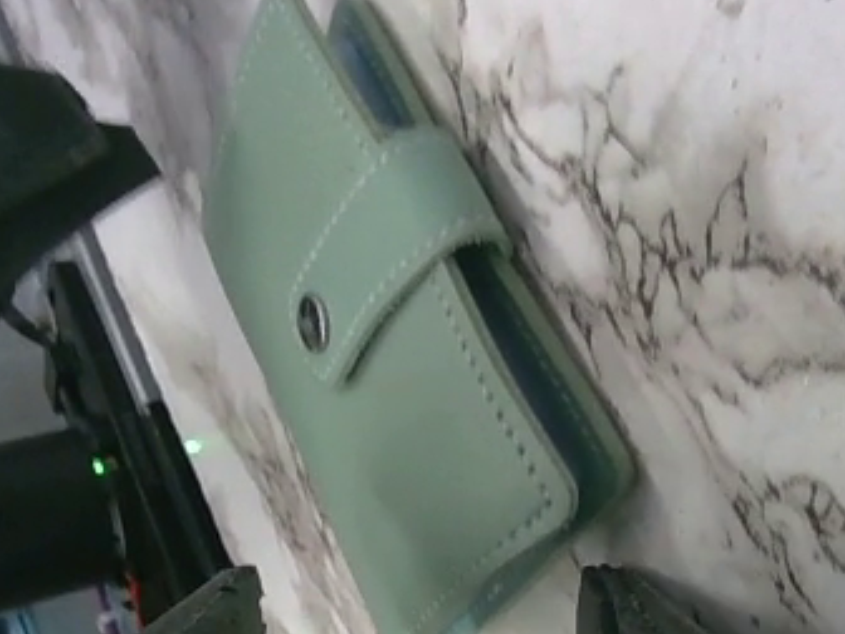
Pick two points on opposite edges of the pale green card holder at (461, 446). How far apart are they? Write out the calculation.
Actual size ≈ 10.9 cm
Edges: (262, 0), (522, 586)
Size in the image = √((522 - 262)² + (586 - 0)²) = 641 px
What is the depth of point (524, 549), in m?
0.14
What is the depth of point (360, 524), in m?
0.17
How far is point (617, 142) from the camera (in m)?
0.13
